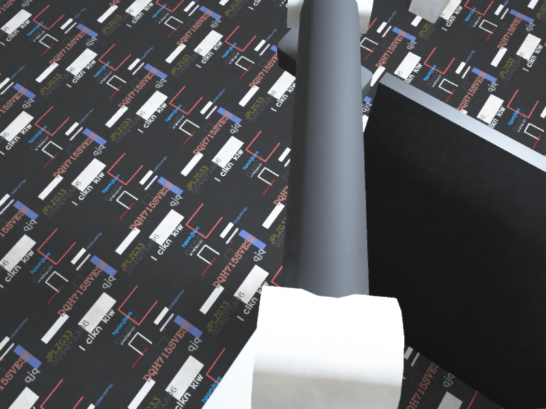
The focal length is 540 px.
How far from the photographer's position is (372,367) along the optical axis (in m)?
0.321

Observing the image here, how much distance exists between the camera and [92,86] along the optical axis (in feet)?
6.669

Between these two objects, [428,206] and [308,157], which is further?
[428,206]

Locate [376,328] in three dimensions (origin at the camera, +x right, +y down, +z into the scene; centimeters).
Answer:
(6.3, 7.6, 33.0)

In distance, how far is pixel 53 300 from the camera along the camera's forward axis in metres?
1.713

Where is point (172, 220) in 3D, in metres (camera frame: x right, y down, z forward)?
(-0.339, 0.054, 1.821)

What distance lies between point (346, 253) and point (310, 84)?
17.5cm

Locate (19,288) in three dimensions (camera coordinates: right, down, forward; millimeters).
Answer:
(-810, 267, 1728)

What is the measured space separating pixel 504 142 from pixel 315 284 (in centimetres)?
45.3

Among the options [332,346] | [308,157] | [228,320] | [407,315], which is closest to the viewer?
[332,346]

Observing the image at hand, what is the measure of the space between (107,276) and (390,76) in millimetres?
1289

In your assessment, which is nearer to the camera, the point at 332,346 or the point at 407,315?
the point at 332,346

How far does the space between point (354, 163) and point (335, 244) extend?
0.081 metres

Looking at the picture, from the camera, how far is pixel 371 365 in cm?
32.1

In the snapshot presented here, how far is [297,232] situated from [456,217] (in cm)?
57.6

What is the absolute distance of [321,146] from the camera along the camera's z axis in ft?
1.406

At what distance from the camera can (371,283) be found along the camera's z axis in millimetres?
1404

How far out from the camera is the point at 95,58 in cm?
208.3

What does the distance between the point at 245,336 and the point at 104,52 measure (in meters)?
1.222

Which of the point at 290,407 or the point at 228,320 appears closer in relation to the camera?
the point at 290,407

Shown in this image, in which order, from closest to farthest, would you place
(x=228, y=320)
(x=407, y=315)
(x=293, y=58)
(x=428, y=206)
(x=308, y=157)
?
(x=308, y=157) → (x=293, y=58) → (x=428, y=206) → (x=407, y=315) → (x=228, y=320)

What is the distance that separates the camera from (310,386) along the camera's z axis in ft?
1.059

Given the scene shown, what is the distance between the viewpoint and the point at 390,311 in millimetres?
340
